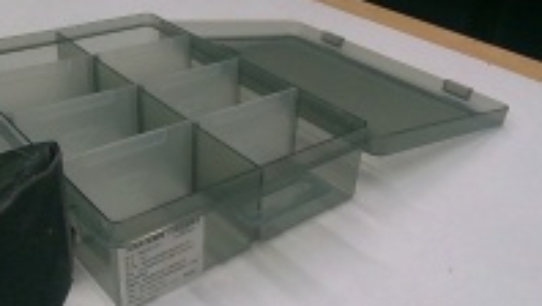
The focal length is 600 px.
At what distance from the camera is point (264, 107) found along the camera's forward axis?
28.8 cm

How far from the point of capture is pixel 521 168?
330mm

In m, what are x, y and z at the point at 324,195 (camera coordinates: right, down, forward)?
(0.025, 0.019, 0.272)

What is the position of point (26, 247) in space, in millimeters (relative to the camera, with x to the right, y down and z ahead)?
(-31, 12, 76)

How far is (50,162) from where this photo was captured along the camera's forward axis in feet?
0.273

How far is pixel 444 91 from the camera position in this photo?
1.293 ft

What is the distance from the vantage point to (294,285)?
9.42 inches

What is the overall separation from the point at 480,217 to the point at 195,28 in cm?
25.2

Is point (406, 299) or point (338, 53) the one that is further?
point (338, 53)

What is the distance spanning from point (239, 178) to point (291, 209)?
45 mm

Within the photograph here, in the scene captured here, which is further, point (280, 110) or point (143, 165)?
point (280, 110)

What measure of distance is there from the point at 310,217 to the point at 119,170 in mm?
89

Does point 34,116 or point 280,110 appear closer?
point 34,116

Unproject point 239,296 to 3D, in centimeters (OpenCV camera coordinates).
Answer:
(-1.2, 5.5, 23.3)

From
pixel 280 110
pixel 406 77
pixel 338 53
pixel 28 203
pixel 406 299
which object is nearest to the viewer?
pixel 28 203

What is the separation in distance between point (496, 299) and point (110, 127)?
0.192 metres

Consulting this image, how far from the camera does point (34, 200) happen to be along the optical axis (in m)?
0.078

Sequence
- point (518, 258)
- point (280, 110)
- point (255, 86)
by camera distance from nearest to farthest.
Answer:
point (518, 258) < point (280, 110) < point (255, 86)

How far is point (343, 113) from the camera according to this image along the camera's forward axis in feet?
0.919

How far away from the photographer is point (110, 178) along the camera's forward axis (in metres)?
0.247

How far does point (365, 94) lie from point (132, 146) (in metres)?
0.188

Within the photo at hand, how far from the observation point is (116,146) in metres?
0.242
